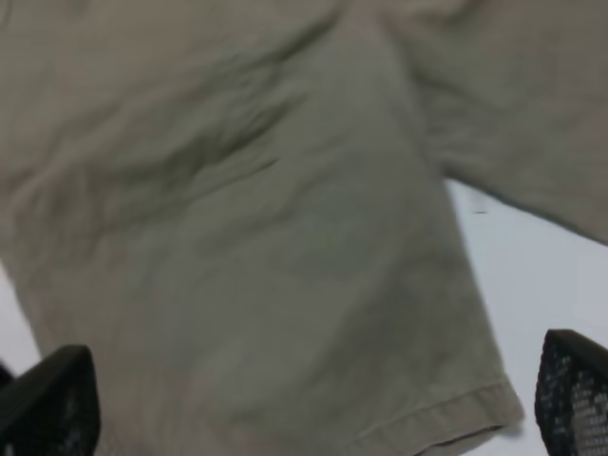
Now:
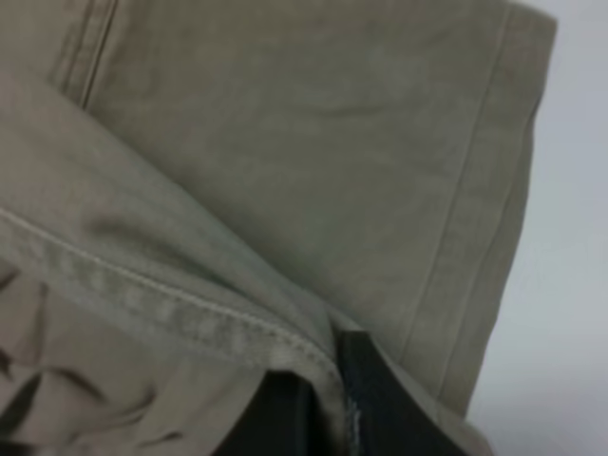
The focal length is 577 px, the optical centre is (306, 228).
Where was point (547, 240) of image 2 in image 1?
out of view
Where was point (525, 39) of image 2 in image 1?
out of view
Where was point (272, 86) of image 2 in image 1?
out of view
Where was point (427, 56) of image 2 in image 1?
out of view
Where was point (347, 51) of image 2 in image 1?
out of view
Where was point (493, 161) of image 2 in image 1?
out of view
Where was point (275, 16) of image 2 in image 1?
out of view
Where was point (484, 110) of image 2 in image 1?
out of view
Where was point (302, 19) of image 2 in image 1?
out of view
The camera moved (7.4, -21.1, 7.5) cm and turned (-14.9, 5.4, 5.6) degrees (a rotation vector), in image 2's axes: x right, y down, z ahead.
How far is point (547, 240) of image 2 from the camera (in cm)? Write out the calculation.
In image 1: out of view, so can't triangulate
Estimated depth: about 28.0 cm
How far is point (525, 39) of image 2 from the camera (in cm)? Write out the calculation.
In image 1: out of view, so can't triangulate
Estimated depth: about 27.0 cm
